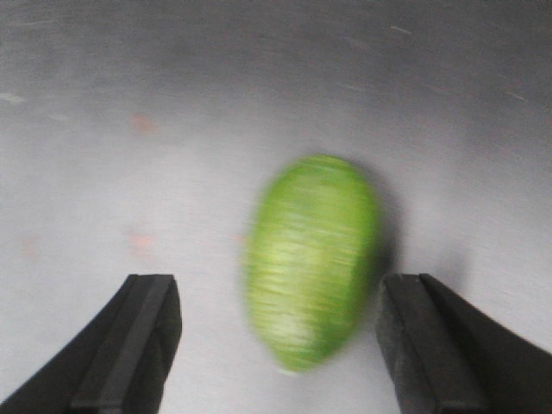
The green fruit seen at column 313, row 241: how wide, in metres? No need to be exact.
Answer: 0.05
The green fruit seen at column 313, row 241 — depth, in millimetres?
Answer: 145
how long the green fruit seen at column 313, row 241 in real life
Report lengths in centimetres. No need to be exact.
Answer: 8
